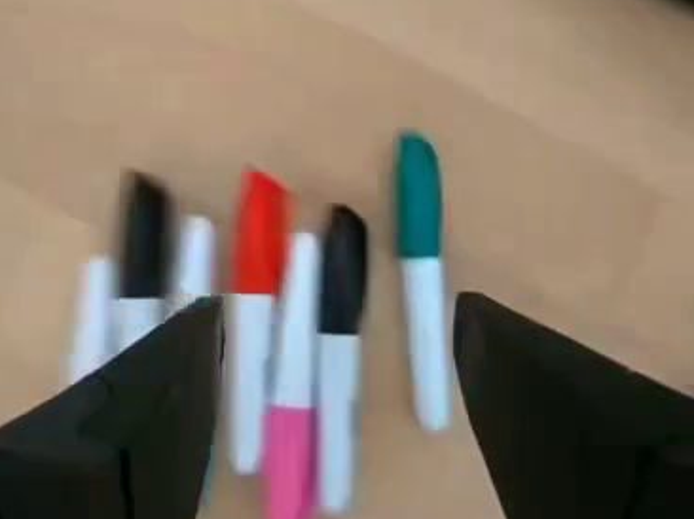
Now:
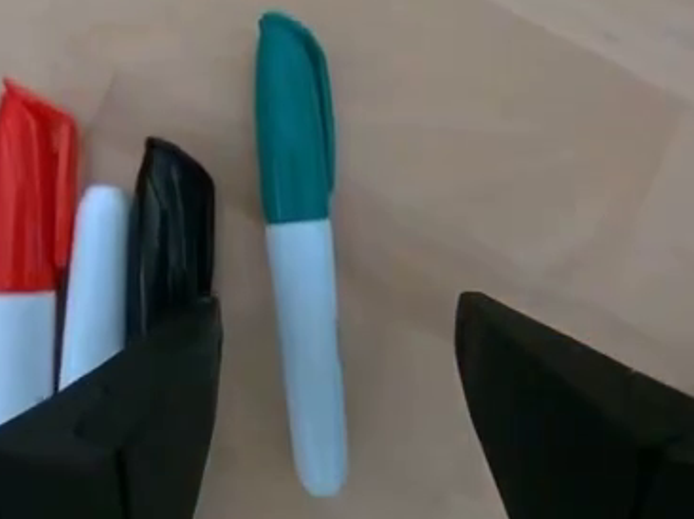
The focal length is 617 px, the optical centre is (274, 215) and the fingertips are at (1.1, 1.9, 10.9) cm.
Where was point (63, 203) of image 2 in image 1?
[282, 242]
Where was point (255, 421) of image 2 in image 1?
[389, 381]
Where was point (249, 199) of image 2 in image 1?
[389, 243]
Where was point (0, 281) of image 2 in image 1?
[244, 287]
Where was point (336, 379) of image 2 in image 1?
[444, 357]
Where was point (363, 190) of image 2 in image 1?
[462, 240]
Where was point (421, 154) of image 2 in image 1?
[500, 219]
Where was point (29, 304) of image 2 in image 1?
[258, 301]
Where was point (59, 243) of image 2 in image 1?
[278, 266]
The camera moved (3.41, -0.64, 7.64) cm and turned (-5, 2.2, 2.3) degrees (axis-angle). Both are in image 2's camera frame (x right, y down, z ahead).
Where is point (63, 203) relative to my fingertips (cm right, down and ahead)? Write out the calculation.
In image 1: (282, 242)
Lens distortion: small
Without the rotation = (282, 242) rotated by (5, -2.2, -2.3) degrees = (258, 188)
Parallax in x = 258 - 63 = 195 px
Pixels from centre = 258 - 274 = -16 px
Depth = (focal length * move right - pixels from centre * move ahead) / parallax = (617 * 3.41 - (-16) * 7.64) / 195 = (2103.97 - (-122.24)) / 195 = 2226.21 / 195 = 11.4 cm
Right of the camera = (x - centre x) * depth / focal length = (63 - 274) * 11.4 / 617 = -3.9 cm
Down from the camera = (y - centre y) * depth / focal length = (203 - 215) * 11.4 / 617 = -0.2 cm
From the fingertips = (right, down, depth) - fingertips = (-3.9, -0.2, 11.4) - (1.1, 1.9, 10.9) = (-5.0, -2.1, 0.5) cm
Is that point where the fingertips would close? maybe
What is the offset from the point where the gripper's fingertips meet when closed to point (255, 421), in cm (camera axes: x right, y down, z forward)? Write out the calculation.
In image 1: (389, 381)
Lens distortion: small
Without the rotation = (389, 381) rotated by (5, -2.2, -2.3) degrees = (368, 319)
Parallax in x = 368 - 255 = 113 px
Pixels from centre = 368 - 274 = 94 px
Depth = (focal length * move right - pixels from centre * move ahead) / parallax = (617 * 3.41 - 94 * 7.64) / 113 = (2103.97 - 718.16) / 113 = 1385.81 / 113 = 12.3 cm
Right of the camera = (x - centre x) * depth / focal length = (255 - 274) * 12.3 / 617 = -0.4 cm
Down from the camera = (y - centre y) * depth / focal length = (421 - 215) * 12.3 / 617 = 4.1 cm
From the fingertips = (right, down, depth) - fingertips = (-0.4, 4.1, 12.3) - (1.1, 1.9, 10.9) = (-1.5, 2.2, 1.4) cm
Is that point where the fingertips would close? no
